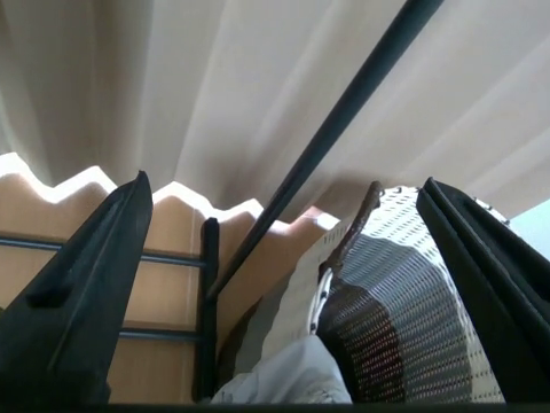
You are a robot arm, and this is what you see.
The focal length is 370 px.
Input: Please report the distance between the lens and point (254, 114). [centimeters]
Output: About 72.9 centimeters.
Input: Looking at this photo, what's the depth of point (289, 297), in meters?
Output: Roughly 0.520 meters.
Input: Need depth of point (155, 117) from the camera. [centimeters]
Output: 70.6 centimeters from the camera.
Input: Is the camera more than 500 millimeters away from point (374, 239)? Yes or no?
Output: Yes
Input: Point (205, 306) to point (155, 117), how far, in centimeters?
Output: I get 39.8 centimeters.
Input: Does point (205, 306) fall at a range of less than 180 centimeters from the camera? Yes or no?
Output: Yes
